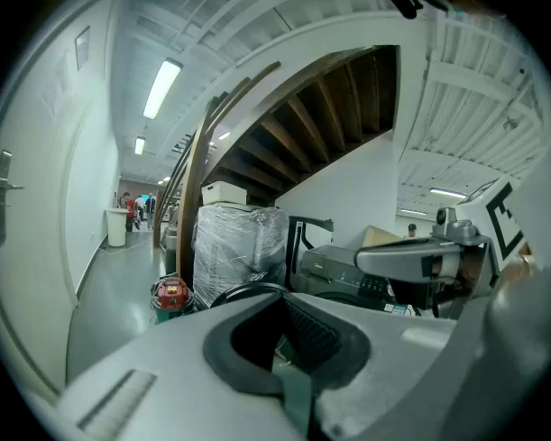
nearest pick (point <350, 119>, point <305, 151>):
point <350, 119>
depth at point <289, 129>:
1.172 meters
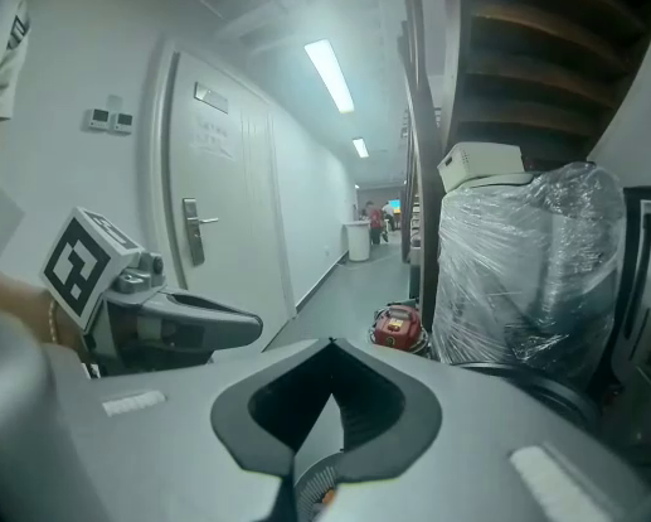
nearest pick (point <379, 199>, point <288, 342>):
point <288, 342>
depth at point <333, 283>:
2.537 meters
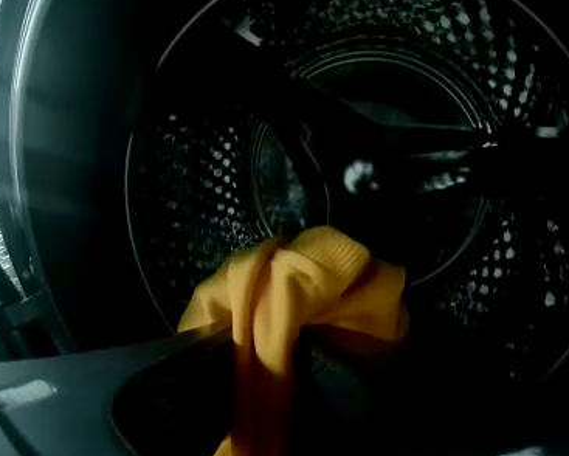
nearest pick (point <402, 28>, point <348, 104>):
point <402, 28>
depth at point <323, 48>:
0.369 meters
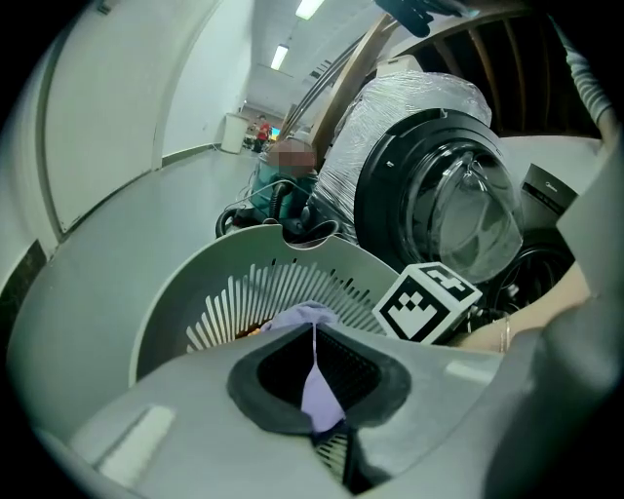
nearest pick (point <384, 204>, point <235, 169>):
point <384, 204>
depth at point <357, 137>:
0.564 meters
